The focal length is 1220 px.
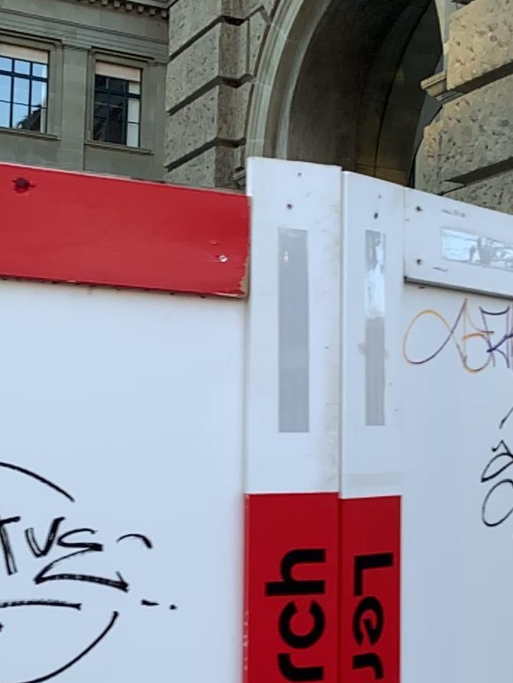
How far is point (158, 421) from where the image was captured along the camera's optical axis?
1.70 metres

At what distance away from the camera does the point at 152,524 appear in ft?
5.57

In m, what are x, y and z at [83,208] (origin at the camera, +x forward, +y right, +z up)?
(1.64, -0.23, 0.18)

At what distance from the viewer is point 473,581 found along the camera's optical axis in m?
2.06

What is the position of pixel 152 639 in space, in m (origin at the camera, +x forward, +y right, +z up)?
(1.69, -0.14, -0.41)

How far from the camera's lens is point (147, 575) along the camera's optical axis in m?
1.69

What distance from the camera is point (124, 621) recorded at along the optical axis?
167 centimetres

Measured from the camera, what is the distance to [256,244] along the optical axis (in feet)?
5.92

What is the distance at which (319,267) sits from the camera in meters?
1.79

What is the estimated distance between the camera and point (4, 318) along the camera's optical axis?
1.61m

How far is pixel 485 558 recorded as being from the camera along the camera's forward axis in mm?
2087
